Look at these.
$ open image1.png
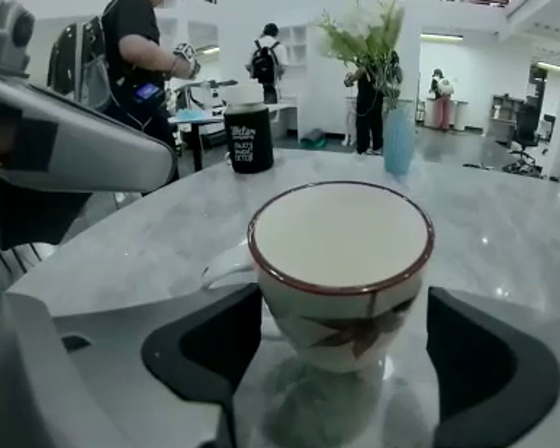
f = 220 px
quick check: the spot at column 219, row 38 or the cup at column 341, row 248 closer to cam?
The cup at column 341, row 248
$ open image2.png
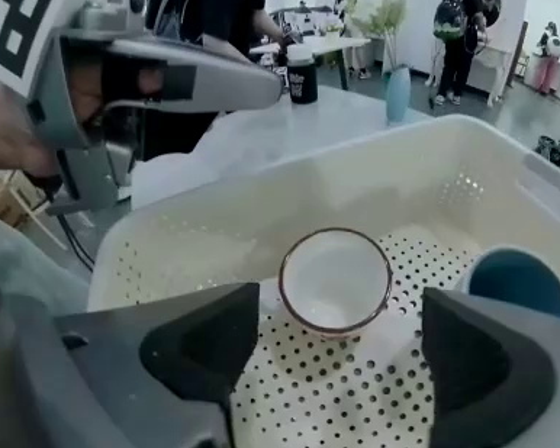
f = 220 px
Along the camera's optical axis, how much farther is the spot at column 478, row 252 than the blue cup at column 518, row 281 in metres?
~0.11 m
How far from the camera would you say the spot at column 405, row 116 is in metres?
~0.42 m
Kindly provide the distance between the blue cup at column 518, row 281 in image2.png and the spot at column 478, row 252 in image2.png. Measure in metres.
~0.13 m
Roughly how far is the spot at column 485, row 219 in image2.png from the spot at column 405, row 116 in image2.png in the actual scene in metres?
~0.36 m
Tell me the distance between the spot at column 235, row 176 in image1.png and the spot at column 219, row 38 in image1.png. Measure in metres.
~4.71 m
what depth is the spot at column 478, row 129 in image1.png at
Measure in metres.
~3.14 m
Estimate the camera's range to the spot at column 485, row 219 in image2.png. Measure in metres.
~0.18 m
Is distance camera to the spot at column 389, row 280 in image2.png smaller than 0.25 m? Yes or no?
Yes
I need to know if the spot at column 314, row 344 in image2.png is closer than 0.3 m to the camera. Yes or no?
Yes
